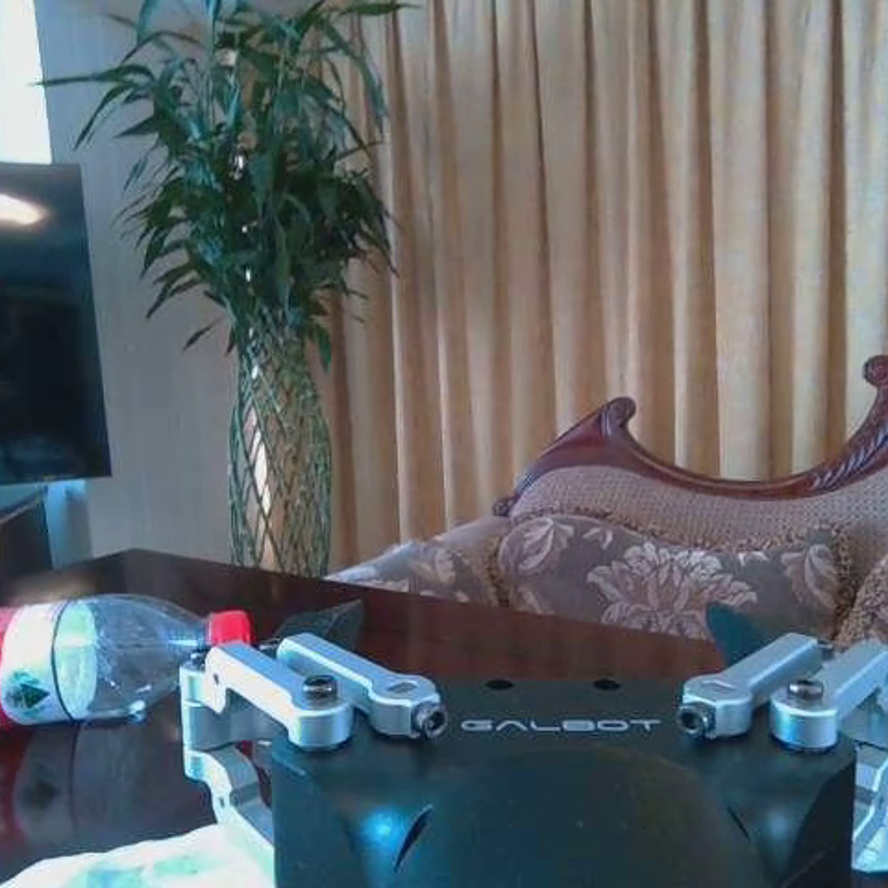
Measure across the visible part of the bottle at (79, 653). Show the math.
Physical span ≈ 6.1 cm
Edge pixels: (74, 600), (87, 718)
Apparent span = √((87 - 74)² + (718 - 600)²) = 119 px
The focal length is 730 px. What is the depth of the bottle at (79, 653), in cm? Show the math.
Distance = focal length · physical span / apparent span = 730 · 6.1 / 119 = 37.4 cm
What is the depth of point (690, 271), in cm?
209.7
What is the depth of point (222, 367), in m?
2.856
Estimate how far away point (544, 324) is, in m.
2.378
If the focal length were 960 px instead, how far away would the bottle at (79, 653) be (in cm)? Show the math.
Distance = focal length · physical span / apparent span = 960 · 6.1 / 119 = 49.2 cm
